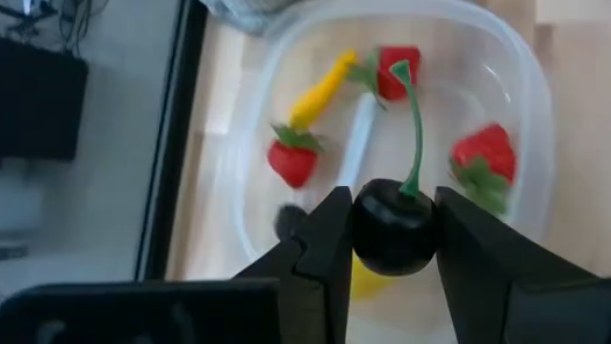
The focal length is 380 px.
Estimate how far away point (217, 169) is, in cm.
30.9
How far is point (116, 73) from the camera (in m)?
1.749
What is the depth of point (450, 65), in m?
0.218
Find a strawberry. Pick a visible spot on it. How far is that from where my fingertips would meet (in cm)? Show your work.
Where the fingertips would meet: pixel (392, 204), depth ≈ 11.0 cm
Strawberry: pixel (482, 156), depth ≈ 19.2 cm
Forward = object depth - fingertip depth = 19.2 - 11.0 = 8.2 cm
Right of the fingertips ≈ 5.4 cm
Down from the fingertips ≈ -1.0 cm
Total distance = sqrt(forward^2 + right^2 + down^2) = sqrt(8.2^2 + 5.4^2 + (-1.0)^2) = 9.9 cm
